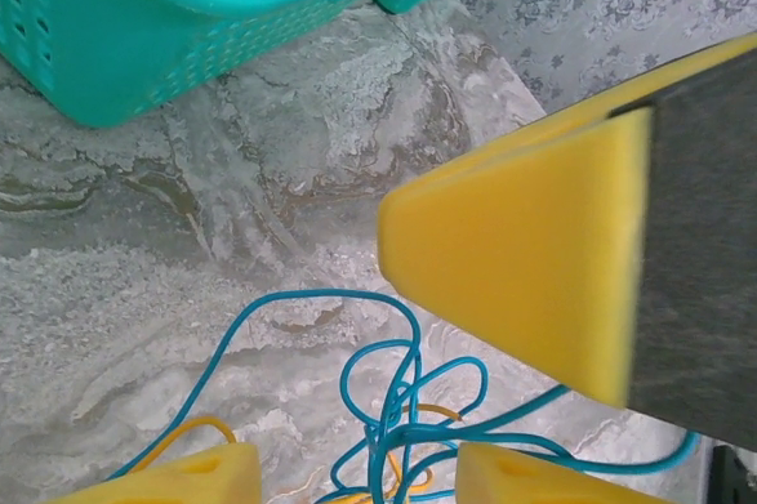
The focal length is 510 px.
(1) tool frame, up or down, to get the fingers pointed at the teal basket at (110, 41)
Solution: up
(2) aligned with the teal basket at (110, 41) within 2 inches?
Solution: No.
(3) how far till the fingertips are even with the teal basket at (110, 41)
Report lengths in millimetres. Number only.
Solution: 94
